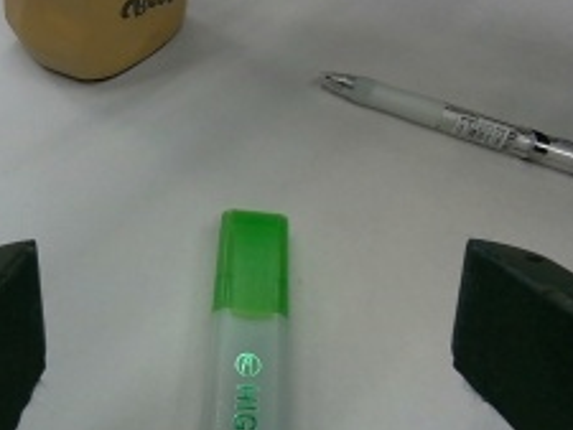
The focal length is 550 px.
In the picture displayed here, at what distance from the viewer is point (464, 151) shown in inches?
9.68

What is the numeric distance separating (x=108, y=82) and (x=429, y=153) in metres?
0.143

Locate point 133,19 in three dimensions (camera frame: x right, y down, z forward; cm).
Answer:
(-6.4, -8.2, 22.5)

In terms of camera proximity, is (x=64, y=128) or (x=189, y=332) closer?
(x=189, y=332)

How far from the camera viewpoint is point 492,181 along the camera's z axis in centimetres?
23.8

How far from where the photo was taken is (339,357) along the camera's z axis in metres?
0.181

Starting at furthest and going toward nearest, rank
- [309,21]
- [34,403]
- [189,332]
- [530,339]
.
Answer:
[309,21] → [189,332] → [34,403] → [530,339]

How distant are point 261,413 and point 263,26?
0.198m

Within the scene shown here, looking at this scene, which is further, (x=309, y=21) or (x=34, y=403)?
(x=309, y=21)

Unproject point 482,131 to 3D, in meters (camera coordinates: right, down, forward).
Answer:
(0.080, -0.035, 0.243)

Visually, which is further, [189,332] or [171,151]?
[171,151]

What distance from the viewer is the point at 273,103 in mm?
248

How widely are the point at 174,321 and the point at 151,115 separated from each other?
9.8 centimetres

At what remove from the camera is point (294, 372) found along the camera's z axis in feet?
0.573

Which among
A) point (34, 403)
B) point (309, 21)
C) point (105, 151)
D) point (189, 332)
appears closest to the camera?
point (34, 403)

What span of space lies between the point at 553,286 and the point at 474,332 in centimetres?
1.7

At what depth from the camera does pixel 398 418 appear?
17.2 cm

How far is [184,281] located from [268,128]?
0.083 meters

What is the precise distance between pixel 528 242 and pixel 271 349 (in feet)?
0.372

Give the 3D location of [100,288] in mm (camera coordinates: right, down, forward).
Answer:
(-63, 25, 181)

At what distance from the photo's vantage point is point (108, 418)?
0.512ft

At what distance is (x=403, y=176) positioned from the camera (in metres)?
0.232

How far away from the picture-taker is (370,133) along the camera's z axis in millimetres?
245
